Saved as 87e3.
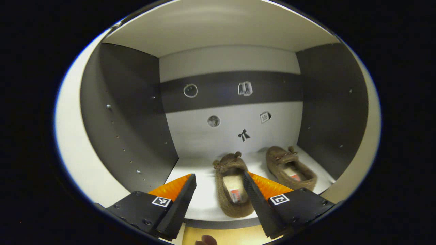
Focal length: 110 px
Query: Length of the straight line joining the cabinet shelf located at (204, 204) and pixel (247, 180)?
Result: around 0.168 m
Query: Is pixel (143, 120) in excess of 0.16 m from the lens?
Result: yes
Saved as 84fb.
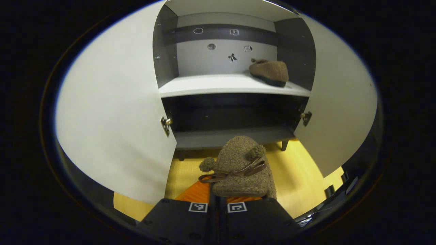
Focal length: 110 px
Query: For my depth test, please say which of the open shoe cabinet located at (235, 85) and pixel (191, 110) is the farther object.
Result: pixel (191, 110)
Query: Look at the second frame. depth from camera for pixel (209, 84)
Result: around 0.282 m
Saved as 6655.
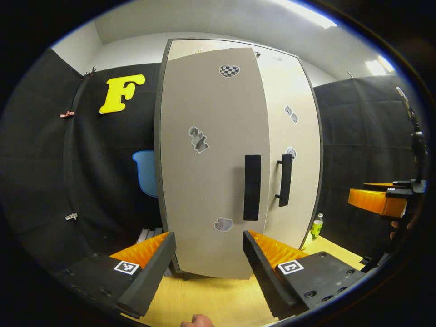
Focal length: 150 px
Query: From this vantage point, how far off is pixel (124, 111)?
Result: around 0.741 m
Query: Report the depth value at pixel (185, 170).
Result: around 0.351 m
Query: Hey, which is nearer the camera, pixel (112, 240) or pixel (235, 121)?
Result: pixel (235, 121)
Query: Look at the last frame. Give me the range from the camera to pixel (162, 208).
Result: around 0.385 m
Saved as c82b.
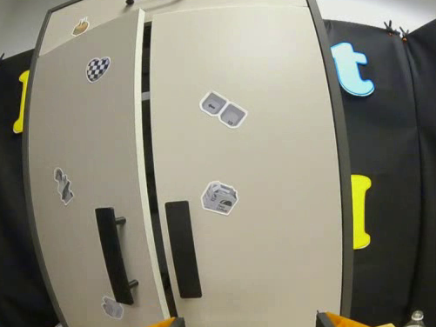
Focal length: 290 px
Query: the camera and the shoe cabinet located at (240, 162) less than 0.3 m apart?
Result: no
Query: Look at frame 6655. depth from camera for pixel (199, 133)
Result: around 0.332 m
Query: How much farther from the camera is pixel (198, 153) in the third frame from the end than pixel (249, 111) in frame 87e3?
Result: 0.155 m
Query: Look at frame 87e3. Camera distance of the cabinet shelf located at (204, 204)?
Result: around 0.195 m
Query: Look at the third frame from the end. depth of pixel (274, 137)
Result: around 0.388 m
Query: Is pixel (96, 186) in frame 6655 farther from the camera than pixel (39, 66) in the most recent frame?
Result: yes
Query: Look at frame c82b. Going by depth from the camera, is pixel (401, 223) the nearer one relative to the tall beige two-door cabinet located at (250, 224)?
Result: no
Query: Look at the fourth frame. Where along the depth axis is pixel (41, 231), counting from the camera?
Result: around 0.379 m
